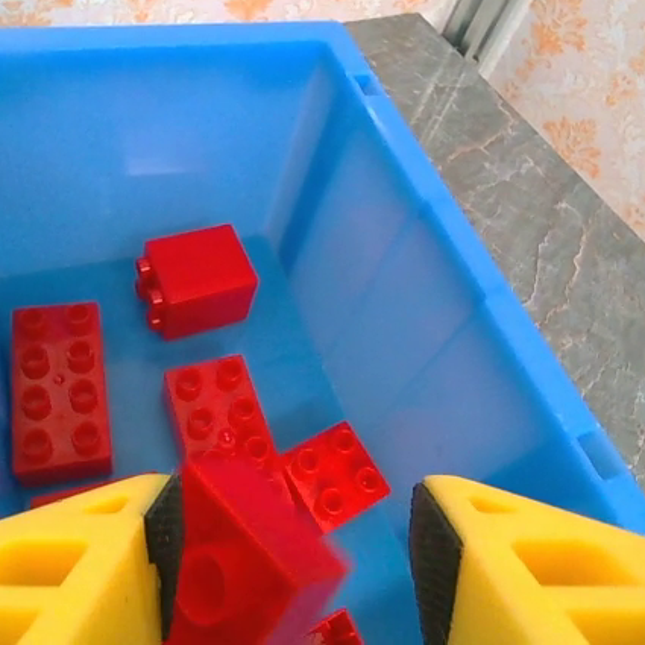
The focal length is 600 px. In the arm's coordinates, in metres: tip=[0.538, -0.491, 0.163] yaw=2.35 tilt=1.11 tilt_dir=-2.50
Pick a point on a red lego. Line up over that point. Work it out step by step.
Red lego: at (195, 276)
Where the gripper would land: (202, 612)
Error right in the picture ≈ -0.016 m
Error up in the picture ≈ 0.115 m
Picture right, in the arm's axes = (cos(yaw), sin(yaw)) = (cos(2.35), sin(2.35)) = (-0.703, 0.711)
Picture up, in the arm's axes = (-sin(yaw), cos(yaw)) = (-0.711, -0.703)
Move = error right × picture right + error up × picture up = -0.016 × (-0.703, 0.711) + 0.115 × (-0.711, -0.703) = (-0.071, -0.092) m
Goal = tip + move = (0.538, -0.491) + (-0.071, -0.092) = (0.467, -0.583) m
Length of the move = √((-0.071)² + (-0.092)²) = 0.116 m
Already lined up (within 0.02 m)? 0.116 ≥ 0.02, so no
